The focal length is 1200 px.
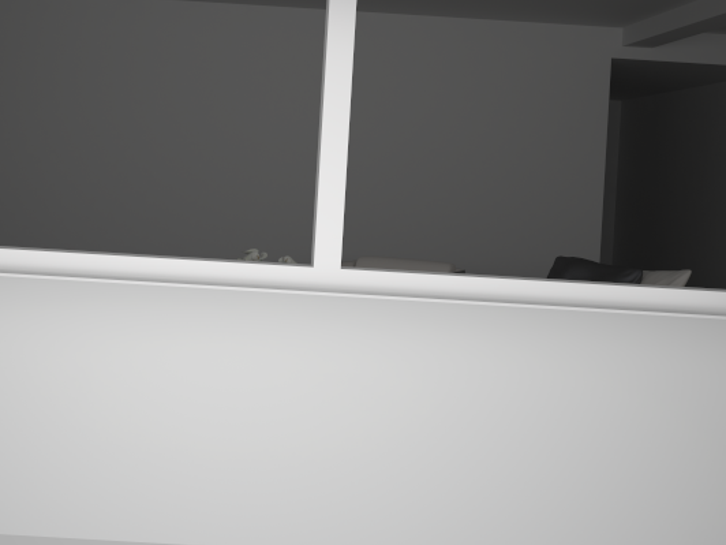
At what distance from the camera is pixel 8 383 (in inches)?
149

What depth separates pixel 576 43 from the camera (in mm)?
9357

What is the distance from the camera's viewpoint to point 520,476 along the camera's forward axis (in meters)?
4.00

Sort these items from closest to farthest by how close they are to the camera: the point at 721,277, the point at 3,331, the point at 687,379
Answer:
the point at 3,331 < the point at 687,379 < the point at 721,277

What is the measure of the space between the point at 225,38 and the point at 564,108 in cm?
266

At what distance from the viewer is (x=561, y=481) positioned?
13.2ft

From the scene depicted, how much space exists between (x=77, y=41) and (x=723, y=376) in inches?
246

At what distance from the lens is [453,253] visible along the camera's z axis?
30.8 ft

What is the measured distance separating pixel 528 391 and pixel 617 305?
0.48m

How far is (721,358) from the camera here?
13.3 ft

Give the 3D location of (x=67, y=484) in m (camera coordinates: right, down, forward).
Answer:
(-0.94, 0.68, 3.84)

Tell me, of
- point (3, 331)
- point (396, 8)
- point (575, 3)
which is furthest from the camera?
point (396, 8)

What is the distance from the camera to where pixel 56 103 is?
8.94m

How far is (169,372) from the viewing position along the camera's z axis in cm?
385

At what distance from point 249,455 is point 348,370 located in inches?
16.4

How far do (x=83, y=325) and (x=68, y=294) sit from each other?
0.37 feet

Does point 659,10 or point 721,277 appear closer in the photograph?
point 659,10

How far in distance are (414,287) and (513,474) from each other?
796 mm

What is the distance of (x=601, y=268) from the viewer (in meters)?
7.22

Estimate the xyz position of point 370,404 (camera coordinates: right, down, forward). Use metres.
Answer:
(0.02, 0.42, 3.93)

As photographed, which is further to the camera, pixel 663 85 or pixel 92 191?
pixel 663 85

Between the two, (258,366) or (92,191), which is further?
(92,191)

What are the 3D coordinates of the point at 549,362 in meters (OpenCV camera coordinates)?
(0.59, 0.28, 3.99)
